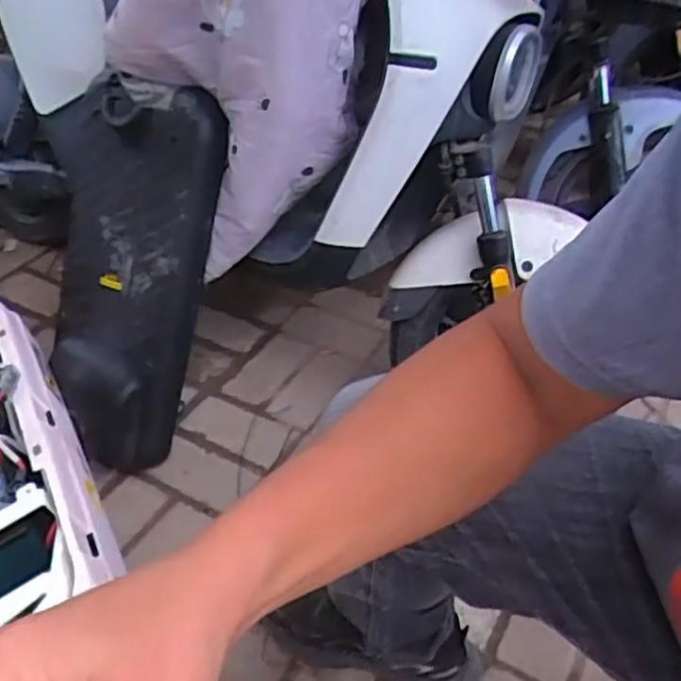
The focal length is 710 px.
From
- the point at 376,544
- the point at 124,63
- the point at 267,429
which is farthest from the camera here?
the point at 267,429

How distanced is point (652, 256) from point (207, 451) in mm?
911

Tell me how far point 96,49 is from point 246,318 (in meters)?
0.524

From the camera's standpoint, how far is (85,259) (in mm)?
1044

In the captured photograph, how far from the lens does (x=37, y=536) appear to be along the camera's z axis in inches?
27.16

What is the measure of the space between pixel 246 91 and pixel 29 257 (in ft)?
2.846

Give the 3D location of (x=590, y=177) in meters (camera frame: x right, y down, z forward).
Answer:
(0.464, -0.302, 1.307)

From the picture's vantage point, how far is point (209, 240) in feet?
3.187

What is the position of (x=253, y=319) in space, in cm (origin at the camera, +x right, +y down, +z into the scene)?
(-16.7, -4.1, 134.6)

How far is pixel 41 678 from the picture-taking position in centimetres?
23.1

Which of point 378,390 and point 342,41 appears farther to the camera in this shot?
point 342,41

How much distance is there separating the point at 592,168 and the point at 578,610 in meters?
1.006

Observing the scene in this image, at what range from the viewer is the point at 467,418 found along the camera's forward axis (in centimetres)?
36.3

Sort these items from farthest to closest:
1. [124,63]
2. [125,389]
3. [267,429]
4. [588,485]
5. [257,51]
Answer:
[267,429]
[125,389]
[124,63]
[257,51]
[588,485]

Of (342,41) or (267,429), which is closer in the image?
(342,41)

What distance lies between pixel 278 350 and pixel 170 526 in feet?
1.292

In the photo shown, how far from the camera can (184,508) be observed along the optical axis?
1044mm

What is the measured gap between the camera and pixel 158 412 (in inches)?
41.72

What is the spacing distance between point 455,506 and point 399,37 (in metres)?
0.694

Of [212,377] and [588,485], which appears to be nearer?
[588,485]

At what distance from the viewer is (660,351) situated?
33.1 cm

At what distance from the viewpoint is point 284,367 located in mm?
1264

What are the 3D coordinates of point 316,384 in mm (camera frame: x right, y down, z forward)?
(-42, 77, 1236)
